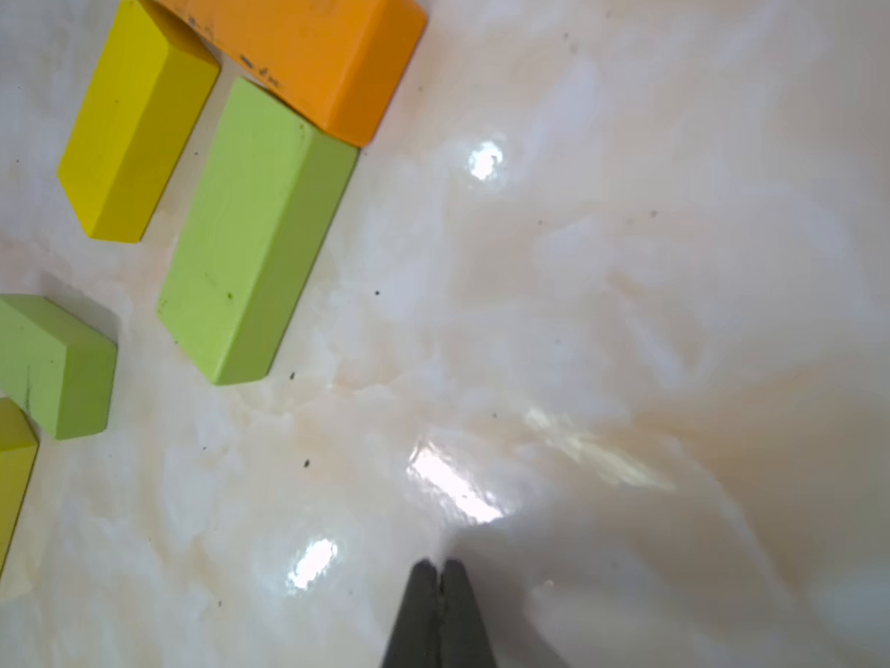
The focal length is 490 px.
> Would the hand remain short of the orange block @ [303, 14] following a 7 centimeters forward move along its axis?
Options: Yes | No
No
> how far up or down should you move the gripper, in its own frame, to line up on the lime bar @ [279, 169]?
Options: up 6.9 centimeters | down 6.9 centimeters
up 6.9 centimeters
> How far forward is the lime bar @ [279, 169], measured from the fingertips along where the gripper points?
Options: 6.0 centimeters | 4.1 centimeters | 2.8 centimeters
4.1 centimeters
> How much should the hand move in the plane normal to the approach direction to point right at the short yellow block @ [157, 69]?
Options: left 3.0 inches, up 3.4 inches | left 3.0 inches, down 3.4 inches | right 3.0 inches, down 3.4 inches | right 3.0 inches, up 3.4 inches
left 3.0 inches, up 3.4 inches
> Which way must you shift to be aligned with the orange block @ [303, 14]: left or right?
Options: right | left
left
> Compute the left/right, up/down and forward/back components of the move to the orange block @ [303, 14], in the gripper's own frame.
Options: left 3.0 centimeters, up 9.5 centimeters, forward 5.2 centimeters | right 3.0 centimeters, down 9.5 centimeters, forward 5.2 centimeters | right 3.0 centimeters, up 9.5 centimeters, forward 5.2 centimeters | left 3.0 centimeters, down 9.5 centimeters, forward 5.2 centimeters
left 3.0 centimeters, up 9.5 centimeters, forward 5.2 centimeters
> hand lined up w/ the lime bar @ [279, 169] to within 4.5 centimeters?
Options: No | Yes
No
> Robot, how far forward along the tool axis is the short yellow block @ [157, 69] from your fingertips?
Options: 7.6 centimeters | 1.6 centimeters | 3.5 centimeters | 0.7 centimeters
7.6 centimeters
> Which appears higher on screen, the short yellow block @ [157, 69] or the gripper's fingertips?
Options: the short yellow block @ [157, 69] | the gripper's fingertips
the short yellow block @ [157, 69]
